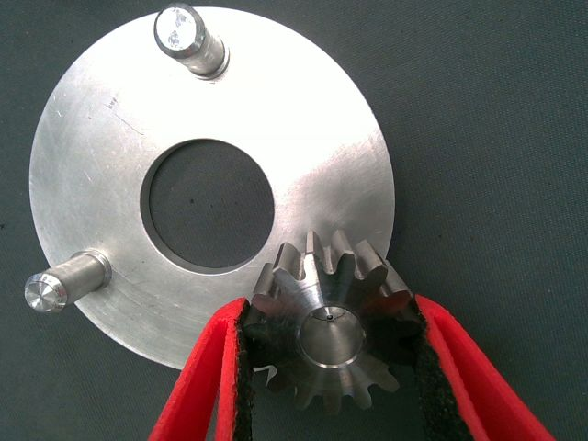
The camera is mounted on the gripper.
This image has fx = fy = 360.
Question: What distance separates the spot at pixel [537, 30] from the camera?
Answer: roughly 12 centimetres

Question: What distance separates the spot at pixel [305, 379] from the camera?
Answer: roughly 8 centimetres

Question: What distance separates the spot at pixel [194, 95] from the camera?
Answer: roughly 12 centimetres

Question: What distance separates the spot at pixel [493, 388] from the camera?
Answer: roughly 6 centimetres

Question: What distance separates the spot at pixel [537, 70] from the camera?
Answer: roughly 12 centimetres

